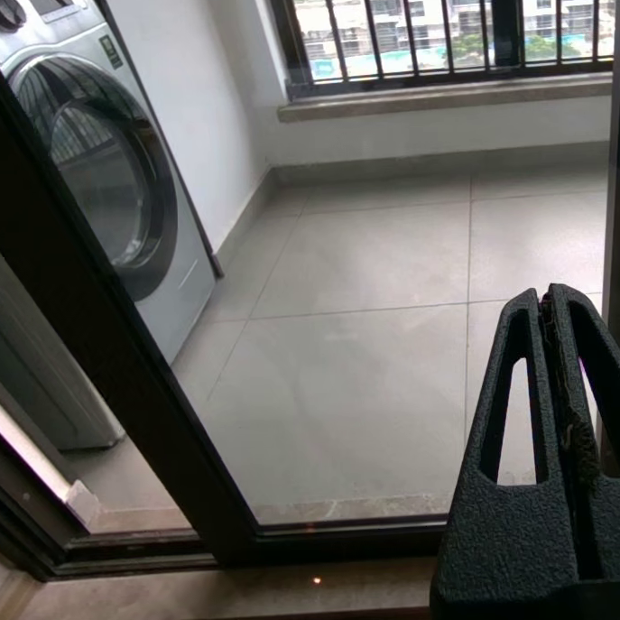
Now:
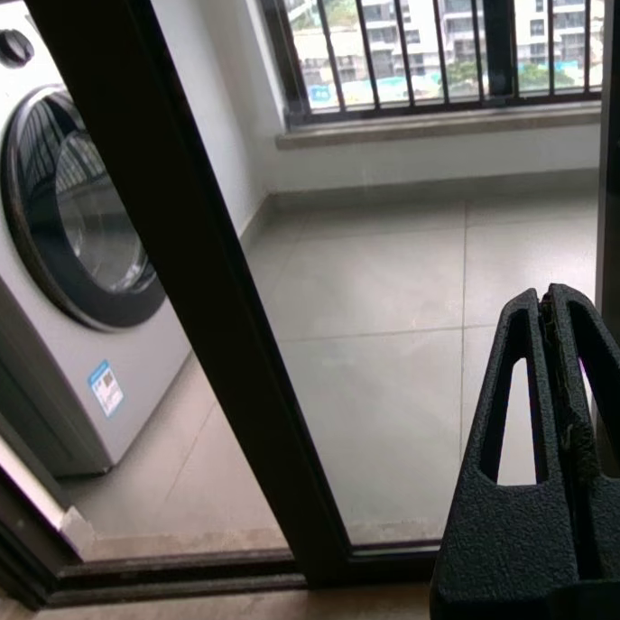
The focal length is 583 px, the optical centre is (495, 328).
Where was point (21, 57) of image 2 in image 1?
[11, 22]
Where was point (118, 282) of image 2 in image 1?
[119, 257]
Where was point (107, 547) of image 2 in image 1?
[113, 520]
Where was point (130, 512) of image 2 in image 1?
[136, 485]
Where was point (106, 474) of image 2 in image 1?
[112, 447]
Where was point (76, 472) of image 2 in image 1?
[82, 445]
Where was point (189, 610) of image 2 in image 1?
[194, 582]
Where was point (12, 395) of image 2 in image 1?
[15, 369]
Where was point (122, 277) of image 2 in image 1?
[122, 251]
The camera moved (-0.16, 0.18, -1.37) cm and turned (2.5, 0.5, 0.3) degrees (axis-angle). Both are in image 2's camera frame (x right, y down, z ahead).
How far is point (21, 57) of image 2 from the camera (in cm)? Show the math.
Match in image 1: (11, 22)
Lens distortion: too large to triangulate
Depth by eye ≈ 95.5 cm
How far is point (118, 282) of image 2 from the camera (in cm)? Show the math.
Match in image 1: (119, 257)
Lens distortion: small
With the camera's turn undone = (119, 257) rotated by (-2.5, -0.5, -0.3) degrees = (113, 284)
Shift in x = 113 - 118 = -5 px, too small to triangulate
Depth by eye ≈ 114.6 cm
